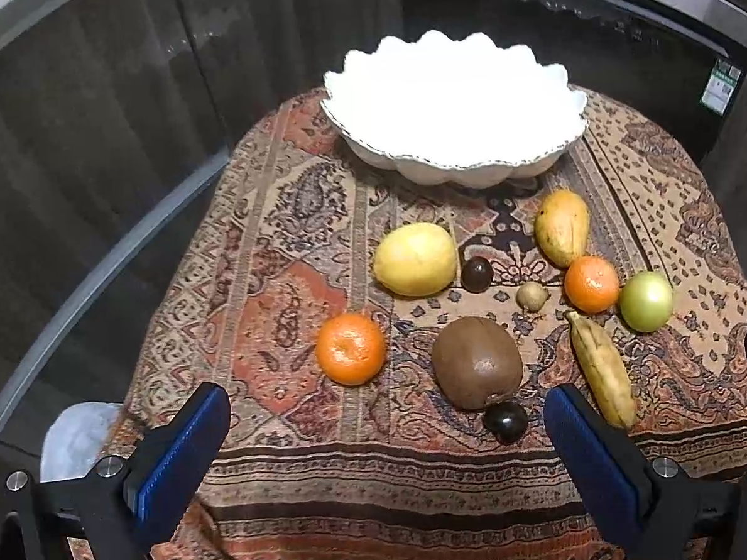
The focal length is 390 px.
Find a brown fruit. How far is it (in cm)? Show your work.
Pixel: (477, 358)
Edge pixels: (435, 377), (516, 346)
Size in the image = √((516 − 435)² + (377 − 346)²) = 87 px
Physical size ≈ 5.5 cm
Depth = focal length × physical size ÷ size in the image = 390 × 5.5 ÷ 87 = 24.7 cm
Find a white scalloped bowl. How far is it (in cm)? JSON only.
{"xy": [435, 109], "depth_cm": 43.9}
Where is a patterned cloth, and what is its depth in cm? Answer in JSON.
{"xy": [368, 514], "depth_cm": 21.3}
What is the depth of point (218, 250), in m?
0.343
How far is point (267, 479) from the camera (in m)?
0.226
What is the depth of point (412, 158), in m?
0.297
